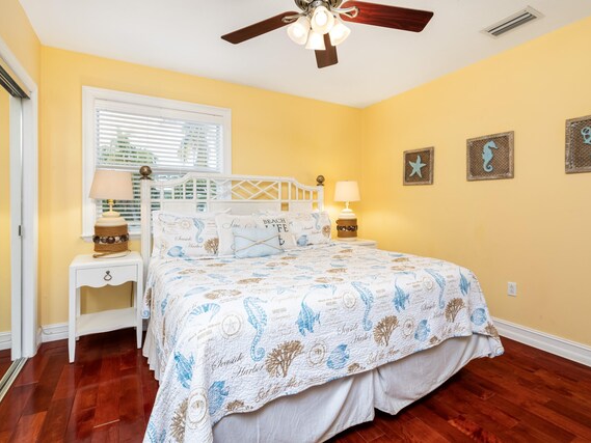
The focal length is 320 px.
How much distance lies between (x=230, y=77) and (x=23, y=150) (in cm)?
191

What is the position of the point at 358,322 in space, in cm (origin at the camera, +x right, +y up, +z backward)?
(31, -50, -160)

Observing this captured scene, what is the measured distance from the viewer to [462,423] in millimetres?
1726

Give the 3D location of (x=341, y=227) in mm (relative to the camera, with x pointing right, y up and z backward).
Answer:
(569, -77, -4015)

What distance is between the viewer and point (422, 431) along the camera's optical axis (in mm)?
1676

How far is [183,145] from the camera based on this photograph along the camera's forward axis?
3277 millimetres

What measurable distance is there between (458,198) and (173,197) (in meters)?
2.85

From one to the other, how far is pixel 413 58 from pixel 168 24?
2.12 meters

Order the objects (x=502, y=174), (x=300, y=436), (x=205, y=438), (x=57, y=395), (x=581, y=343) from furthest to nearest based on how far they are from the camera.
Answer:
1. (x=502, y=174)
2. (x=581, y=343)
3. (x=57, y=395)
4. (x=300, y=436)
5. (x=205, y=438)

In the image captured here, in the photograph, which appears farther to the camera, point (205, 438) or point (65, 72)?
point (65, 72)

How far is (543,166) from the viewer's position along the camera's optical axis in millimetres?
2610

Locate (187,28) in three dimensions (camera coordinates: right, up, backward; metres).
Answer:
(-0.83, 1.48, -2.48)

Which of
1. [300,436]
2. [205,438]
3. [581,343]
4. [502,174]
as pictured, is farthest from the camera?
[502,174]

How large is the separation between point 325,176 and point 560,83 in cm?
246

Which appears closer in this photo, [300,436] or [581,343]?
[300,436]

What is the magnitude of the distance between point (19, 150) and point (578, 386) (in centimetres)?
418

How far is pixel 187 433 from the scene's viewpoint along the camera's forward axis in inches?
43.9

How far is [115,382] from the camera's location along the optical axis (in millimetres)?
2131

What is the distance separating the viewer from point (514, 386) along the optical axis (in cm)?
208

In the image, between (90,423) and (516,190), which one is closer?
(90,423)

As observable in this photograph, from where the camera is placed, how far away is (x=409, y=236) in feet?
12.5

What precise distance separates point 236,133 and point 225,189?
645mm

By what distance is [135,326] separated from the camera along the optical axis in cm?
268
